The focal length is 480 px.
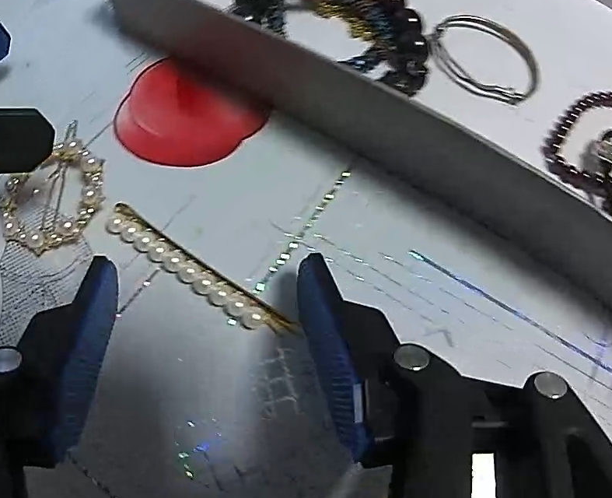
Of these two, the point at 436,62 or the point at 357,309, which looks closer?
the point at 357,309

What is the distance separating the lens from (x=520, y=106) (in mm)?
173

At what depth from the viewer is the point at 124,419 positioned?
114mm

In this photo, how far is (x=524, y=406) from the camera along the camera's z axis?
0.079 metres

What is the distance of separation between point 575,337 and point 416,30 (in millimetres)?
127

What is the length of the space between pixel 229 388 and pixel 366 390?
0.052 meters

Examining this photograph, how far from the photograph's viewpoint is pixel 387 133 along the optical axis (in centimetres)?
13.8

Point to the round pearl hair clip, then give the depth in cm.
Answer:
[55, 199], 14.1 cm

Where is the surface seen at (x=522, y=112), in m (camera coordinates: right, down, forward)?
(0.088, -0.048, 0.171)

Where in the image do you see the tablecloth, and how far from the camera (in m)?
(287, 203), 0.148 m

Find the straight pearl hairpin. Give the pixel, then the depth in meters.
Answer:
(198,277), 0.134 meters

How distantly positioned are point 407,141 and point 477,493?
0.336ft

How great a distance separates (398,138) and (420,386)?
81 millimetres

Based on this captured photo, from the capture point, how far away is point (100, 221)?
0.139m

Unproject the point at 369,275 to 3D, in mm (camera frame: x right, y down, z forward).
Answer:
(19, 8, 140)

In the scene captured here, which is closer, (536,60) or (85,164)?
(85,164)

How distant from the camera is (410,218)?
0.489ft

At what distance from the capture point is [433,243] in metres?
0.146

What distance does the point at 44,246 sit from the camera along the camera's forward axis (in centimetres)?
13.3
